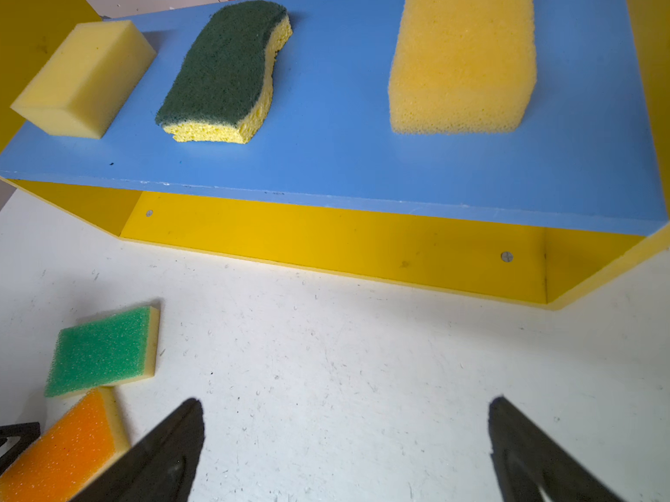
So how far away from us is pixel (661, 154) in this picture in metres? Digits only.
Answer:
0.125
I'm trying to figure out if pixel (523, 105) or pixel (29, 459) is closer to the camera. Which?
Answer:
pixel (523, 105)
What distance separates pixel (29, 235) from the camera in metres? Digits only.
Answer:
0.464
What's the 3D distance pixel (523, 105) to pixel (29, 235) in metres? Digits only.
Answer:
0.647
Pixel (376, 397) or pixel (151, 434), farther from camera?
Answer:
pixel (376, 397)
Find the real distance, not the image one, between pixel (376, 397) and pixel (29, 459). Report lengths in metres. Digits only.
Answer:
0.337
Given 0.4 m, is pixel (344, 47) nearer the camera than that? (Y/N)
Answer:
Y.
